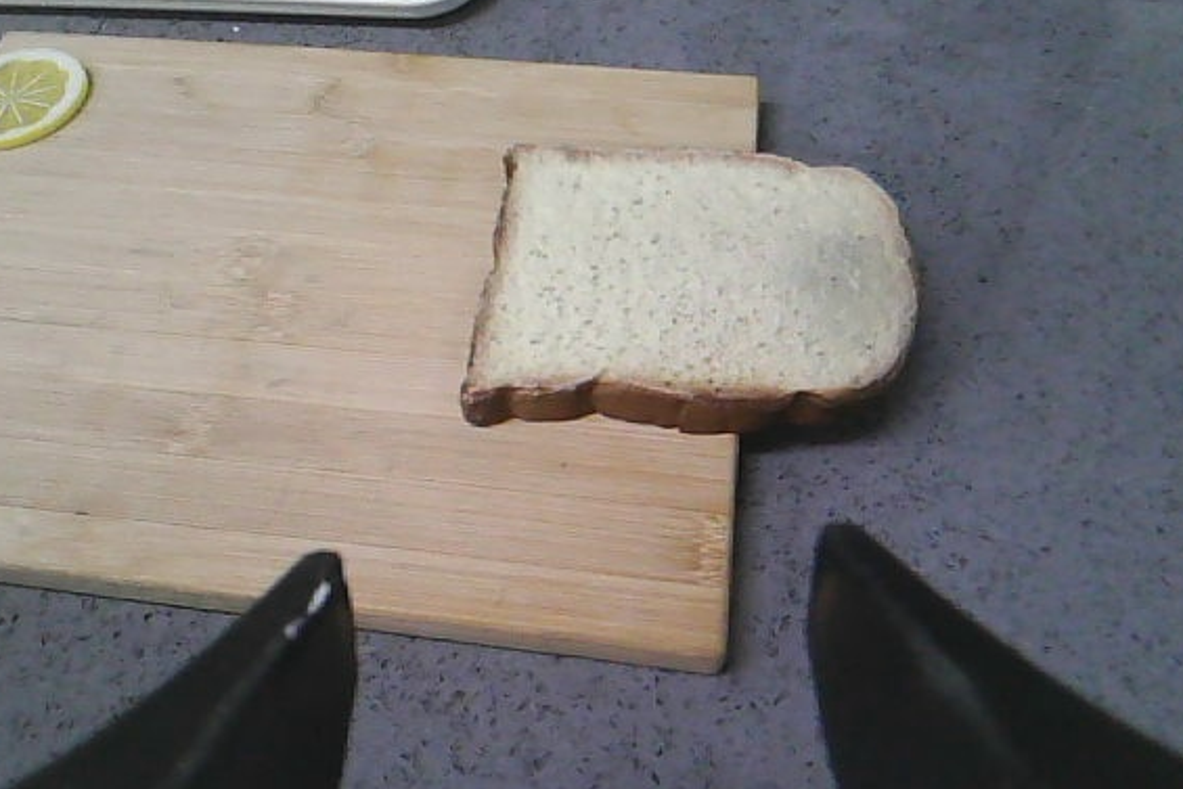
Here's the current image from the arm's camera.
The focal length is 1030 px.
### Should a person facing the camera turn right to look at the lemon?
Yes

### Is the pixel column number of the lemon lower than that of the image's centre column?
Yes

